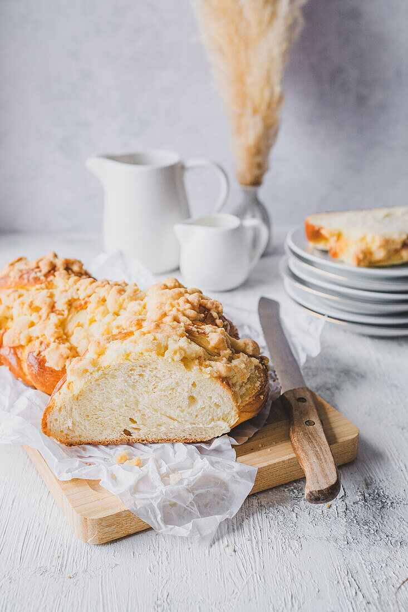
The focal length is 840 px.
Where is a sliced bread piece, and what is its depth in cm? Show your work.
Location: (152, 393)
Edges: (49, 402), (268, 384)
Size in the image = √((268 - 49)² + (402 - 384)²) = 220 px
Physical size ≈ 13.9 cm
Distance from the camera = focal length × physical size / size in the image = 840 × 13.9 / 220 = 53.1 cm
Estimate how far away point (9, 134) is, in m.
0.97
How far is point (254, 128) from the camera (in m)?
0.90
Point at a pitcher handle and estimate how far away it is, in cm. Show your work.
Location: (220, 176)
Edges: (197, 157), (226, 201)
Size in the image = √((226 - 197)² + (201 - 157)²) = 53 px
Physical size ≈ 5.6 cm
Distance from the camera = focal length × physical size / size in the image = 840 × 5.6 / 53 = 88.8 cm
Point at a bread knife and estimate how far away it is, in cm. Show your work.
Location: (300, 411)
Edges: (263, 297), (328, 501)
Size in the image = √((328 - 263)² + (501 - 297)²) = 214 px
Physical size ≈ 14.1 cm
Distance from the camera = focal length × physical size / size in the image = 840 × 14.1 / 214 = 55.3 cm
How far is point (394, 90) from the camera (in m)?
0.97
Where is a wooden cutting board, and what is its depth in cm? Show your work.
Location: (255, 452)
Edges: (64, 511), (358, 430)
Size in the image = √((358 - 64)² + (511 - 430)²) = 305 px
Physical size ≈ 19.2 cm
Distance from the camera = focal length × physical size / size in the image = 840 × 19.2 / 305 = 52.9 cm
